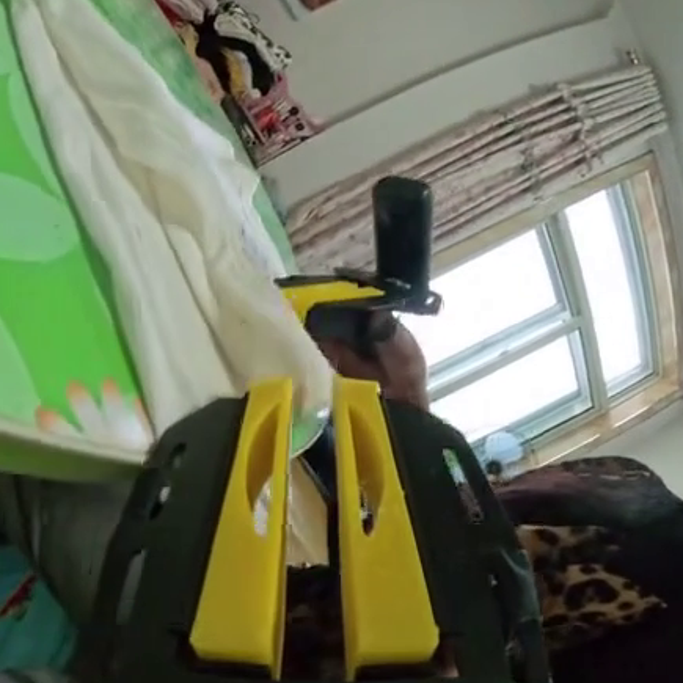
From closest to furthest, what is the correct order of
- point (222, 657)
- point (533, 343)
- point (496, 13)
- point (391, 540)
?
point (222, 657) → point (391, 540) → point (496, 13) → point (533, 343)

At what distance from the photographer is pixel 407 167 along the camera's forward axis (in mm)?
2156

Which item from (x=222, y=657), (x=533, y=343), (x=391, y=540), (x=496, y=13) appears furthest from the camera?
(x=533, y=343)

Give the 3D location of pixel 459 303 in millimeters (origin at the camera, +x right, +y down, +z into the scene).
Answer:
(816, -267, 3013)

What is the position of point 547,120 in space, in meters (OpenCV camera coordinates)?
(1.117, -1.199, 2.103)

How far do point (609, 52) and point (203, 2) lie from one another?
230.8 cm

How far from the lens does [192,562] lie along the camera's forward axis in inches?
2.67

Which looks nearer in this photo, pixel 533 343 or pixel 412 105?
pixel 412 105

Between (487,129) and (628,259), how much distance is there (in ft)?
4.998

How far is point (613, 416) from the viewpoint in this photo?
3038 mm

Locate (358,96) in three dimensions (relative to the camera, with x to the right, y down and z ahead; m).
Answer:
(0.117, -1.338, 2.231)

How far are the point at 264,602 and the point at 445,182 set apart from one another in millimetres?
2331

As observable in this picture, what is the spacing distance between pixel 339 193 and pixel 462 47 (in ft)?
3.707

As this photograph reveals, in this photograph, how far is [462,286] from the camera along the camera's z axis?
2.956 m

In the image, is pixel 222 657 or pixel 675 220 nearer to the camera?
pixel 222 657

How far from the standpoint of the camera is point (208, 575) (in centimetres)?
6.6

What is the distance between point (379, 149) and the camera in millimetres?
2258

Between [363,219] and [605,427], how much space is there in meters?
2.413

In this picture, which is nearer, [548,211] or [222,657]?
[222,657]

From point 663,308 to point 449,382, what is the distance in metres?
1.726

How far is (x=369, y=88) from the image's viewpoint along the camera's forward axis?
221.7 centimetres

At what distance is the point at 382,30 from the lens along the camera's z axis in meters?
2.114

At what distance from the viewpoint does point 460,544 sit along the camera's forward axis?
75mm
